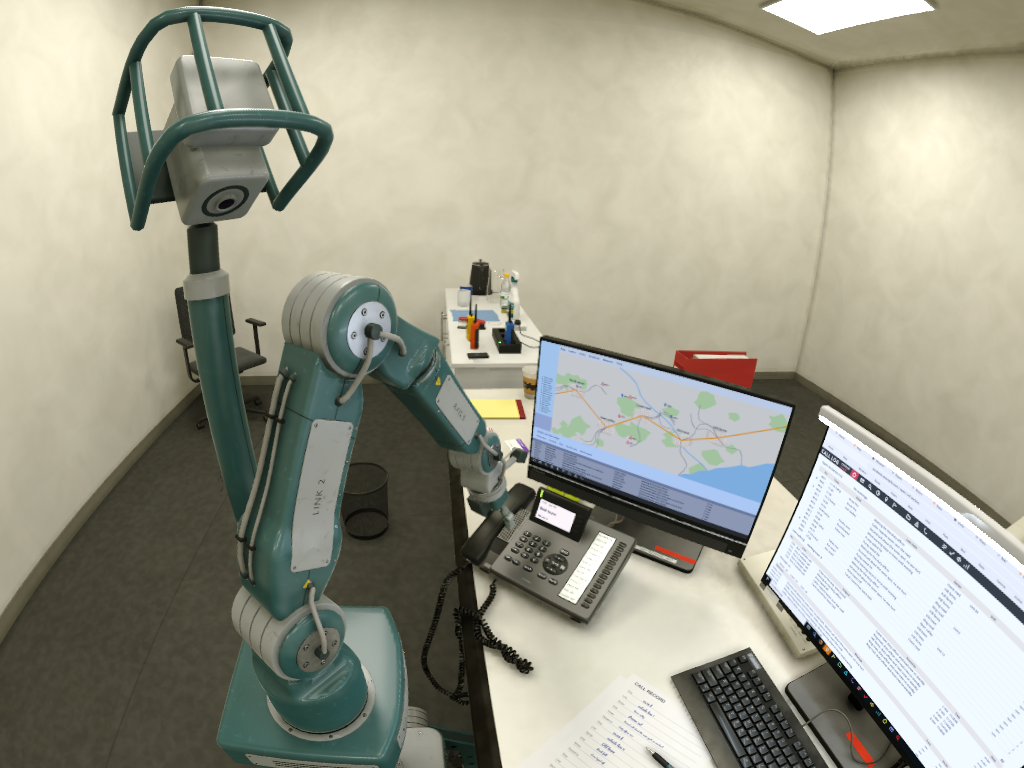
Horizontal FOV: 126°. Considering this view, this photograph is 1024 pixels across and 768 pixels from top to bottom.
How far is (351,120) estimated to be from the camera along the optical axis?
2.870 meters

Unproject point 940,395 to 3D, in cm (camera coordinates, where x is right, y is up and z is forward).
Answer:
(330.2, -8.9, 252.4)

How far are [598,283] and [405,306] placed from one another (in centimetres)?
153.7

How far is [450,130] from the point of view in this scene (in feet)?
9.911

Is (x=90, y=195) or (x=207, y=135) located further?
(x=90, y=195)

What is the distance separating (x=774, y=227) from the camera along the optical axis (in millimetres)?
3671

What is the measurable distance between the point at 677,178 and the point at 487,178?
1.550m

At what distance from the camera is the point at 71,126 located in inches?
54.41

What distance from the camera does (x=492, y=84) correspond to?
2.923 metres

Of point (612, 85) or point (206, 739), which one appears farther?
point (612, 85)

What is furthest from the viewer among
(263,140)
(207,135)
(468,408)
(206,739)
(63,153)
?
(63,153)

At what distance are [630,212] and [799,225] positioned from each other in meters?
1.826

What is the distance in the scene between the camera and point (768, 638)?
0.741 m

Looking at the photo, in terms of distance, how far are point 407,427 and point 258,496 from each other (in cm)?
265.0

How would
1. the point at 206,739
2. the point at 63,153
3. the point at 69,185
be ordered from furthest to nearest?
1. the point at 69,185
2. the point at 63,153
3. the point at 206,739

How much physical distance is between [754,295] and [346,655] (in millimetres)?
4372

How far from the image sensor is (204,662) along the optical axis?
1.231m

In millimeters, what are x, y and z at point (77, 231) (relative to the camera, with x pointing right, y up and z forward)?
(-2341, 822, 1640)

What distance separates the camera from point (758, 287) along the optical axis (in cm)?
388.3

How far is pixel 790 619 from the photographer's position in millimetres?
751

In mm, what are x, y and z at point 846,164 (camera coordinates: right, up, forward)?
(3154, 2070, 3266)

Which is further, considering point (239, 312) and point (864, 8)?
point (239, 312)

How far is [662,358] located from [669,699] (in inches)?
142.44
